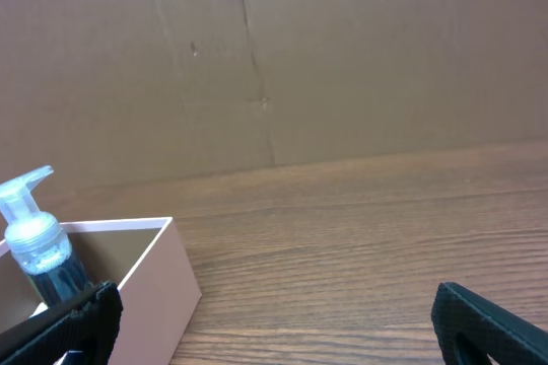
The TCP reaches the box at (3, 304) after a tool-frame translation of 10.8 inches to the left, 7.1 inches down and 6.9 inches forward.
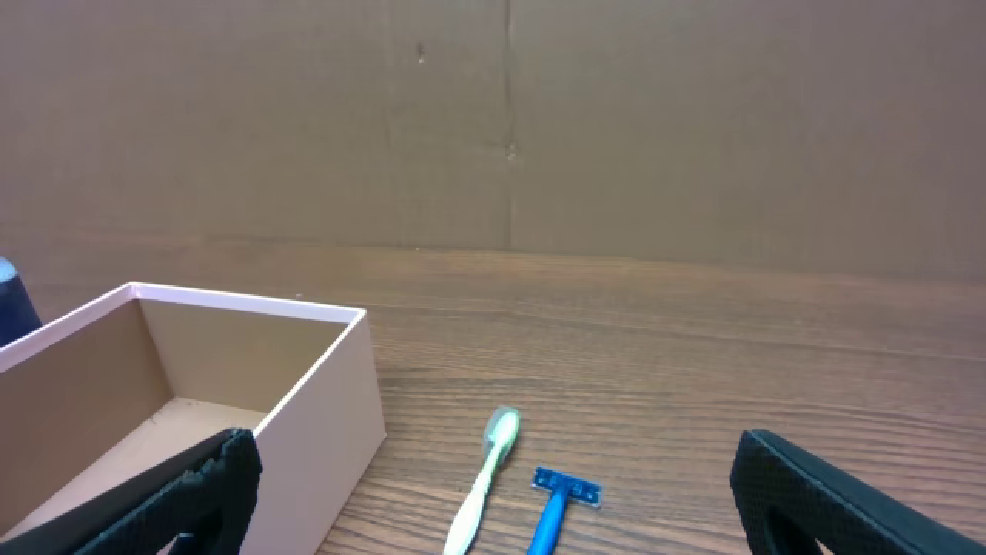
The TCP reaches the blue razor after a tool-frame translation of 1.8 inches to the right, 6.6 inches down and 5.8 inches forward.
